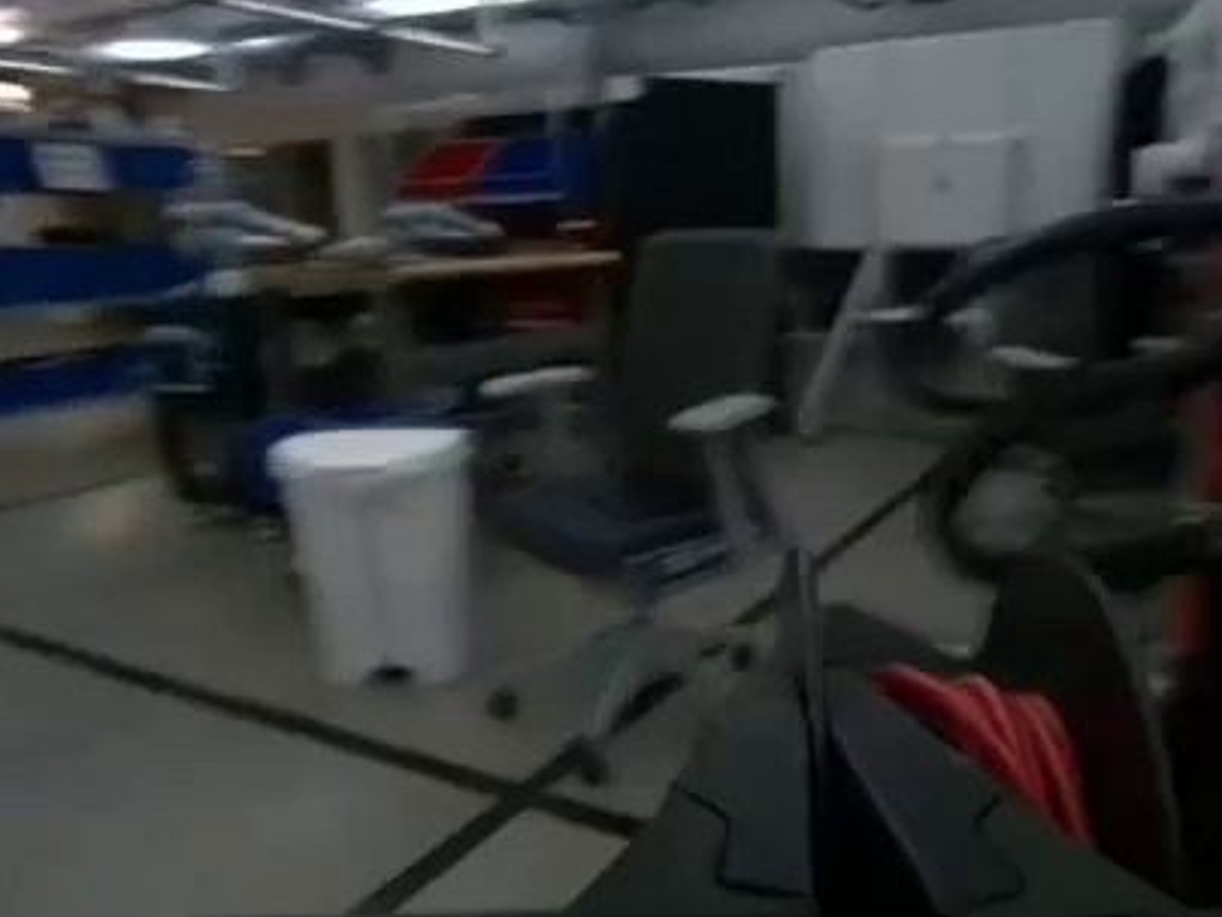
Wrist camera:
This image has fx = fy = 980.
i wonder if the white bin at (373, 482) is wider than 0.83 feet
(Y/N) Y.
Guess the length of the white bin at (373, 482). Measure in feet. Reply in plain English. The real-world length of the white bin at (373, 482) comes to approximately 2.0 feet.
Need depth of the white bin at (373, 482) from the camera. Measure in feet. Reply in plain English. Seen from the camera, the white bin at (373, 482) lies at a depth of 7.5 feet.
